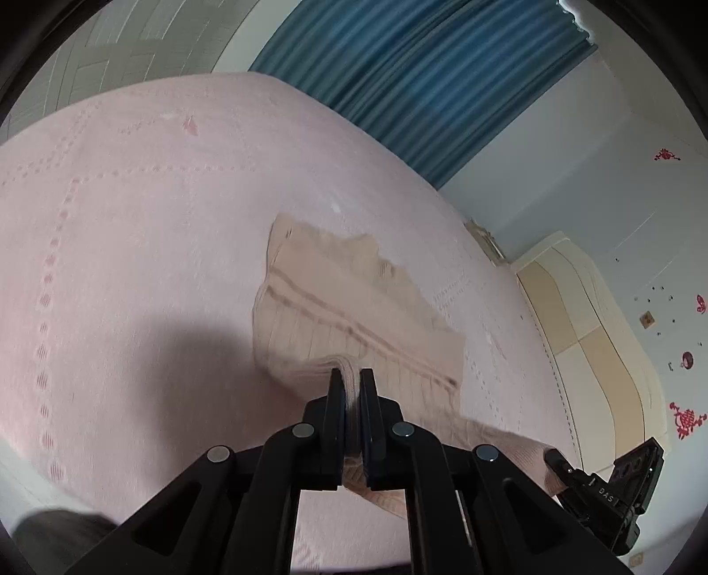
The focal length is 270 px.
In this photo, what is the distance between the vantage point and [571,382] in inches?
43.05

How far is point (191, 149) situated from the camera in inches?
14.10

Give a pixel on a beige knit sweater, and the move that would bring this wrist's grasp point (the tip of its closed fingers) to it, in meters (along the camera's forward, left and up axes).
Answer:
(354, 305), offset (0.248, -0.006, 0.038)

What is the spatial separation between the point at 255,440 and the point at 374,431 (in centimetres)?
17.5

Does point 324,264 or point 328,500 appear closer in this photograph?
point 328,500

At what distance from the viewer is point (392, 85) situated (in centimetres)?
147.4

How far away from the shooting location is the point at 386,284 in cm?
46.4

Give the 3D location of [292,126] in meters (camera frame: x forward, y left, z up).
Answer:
(0.691, 0.178, 0.557)

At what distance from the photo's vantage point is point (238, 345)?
0.251 m

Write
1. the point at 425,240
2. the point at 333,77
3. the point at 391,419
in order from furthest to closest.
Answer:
the point at 333,77
the point at 425,240
the point at 391,419

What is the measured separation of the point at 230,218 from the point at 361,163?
669 mm

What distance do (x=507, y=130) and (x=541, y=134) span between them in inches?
13.36

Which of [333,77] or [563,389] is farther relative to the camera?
[333,77]

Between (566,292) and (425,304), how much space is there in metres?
1.483

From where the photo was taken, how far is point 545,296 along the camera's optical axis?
147.8 cm

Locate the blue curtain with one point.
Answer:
(420, 75)

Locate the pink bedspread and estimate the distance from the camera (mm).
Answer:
[132,221], 231 mm

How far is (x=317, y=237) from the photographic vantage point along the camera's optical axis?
42.3 centimetres

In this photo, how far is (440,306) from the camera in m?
0.601

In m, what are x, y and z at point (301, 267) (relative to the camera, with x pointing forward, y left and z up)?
(0.356, 0.065, 0.053)
